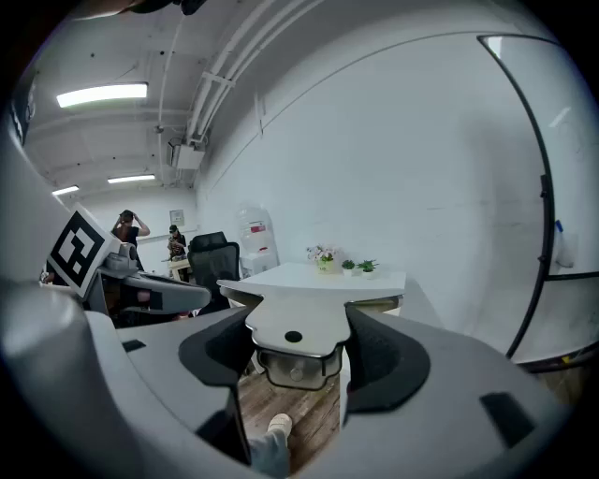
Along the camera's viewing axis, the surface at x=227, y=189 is 208.9cm out.
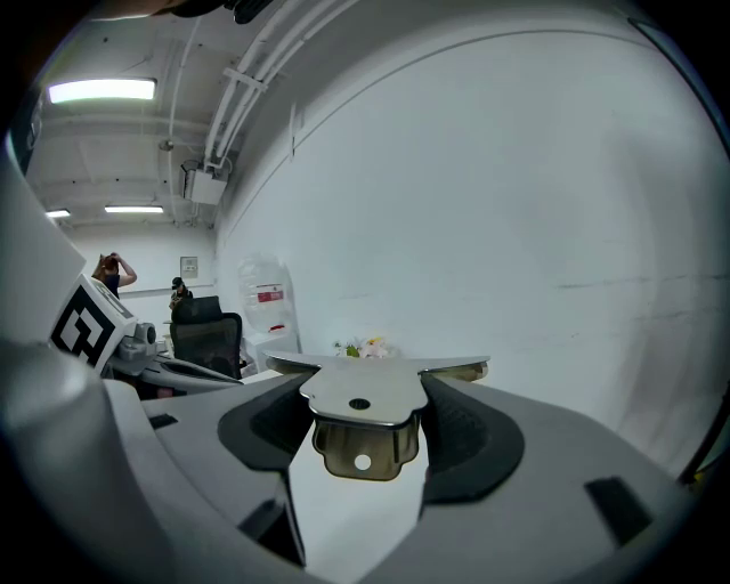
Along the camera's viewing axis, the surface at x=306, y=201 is 93.1cm out.
